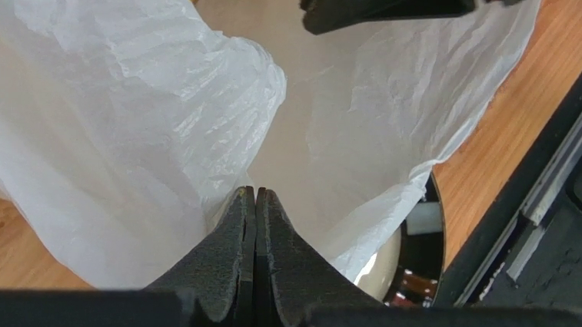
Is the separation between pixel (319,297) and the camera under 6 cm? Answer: nope
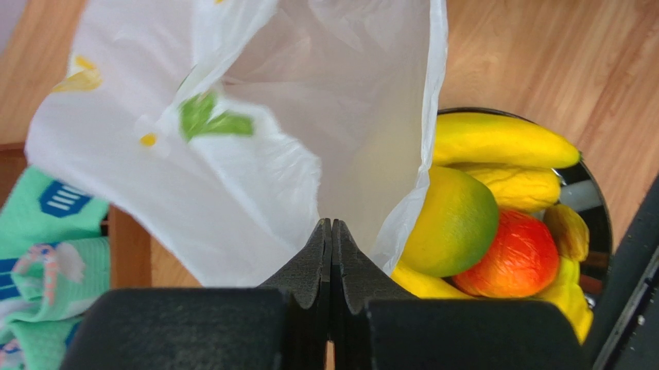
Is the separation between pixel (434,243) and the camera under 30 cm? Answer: yep
